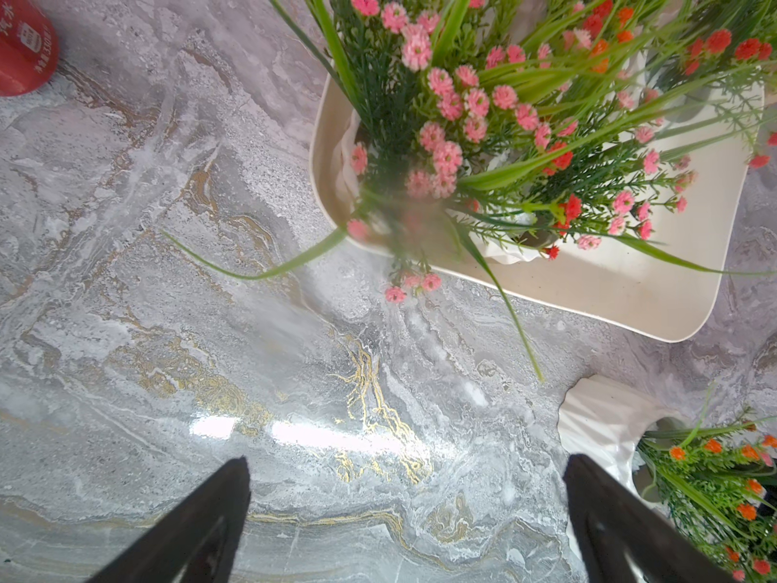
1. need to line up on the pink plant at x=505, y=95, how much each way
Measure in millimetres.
right 37 mm, up 92 mm
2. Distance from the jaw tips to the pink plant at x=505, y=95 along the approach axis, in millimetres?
82 mm
